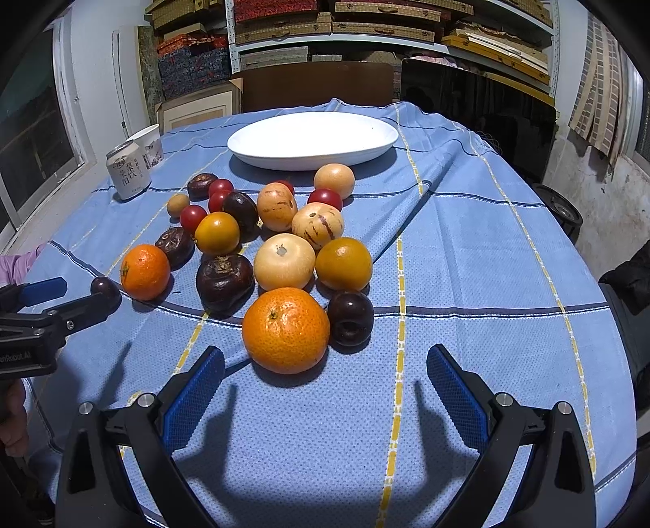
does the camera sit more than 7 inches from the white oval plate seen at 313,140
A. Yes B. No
A. Yes
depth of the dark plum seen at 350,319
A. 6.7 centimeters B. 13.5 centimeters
B. 13.5 centimeters
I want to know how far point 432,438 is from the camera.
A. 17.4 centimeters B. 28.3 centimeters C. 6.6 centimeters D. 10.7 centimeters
D. 10.7 centimeters
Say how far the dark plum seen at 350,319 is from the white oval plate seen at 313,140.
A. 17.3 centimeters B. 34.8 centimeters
B. 34.8 centimeters
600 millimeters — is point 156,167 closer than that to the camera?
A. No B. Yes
B. Yes
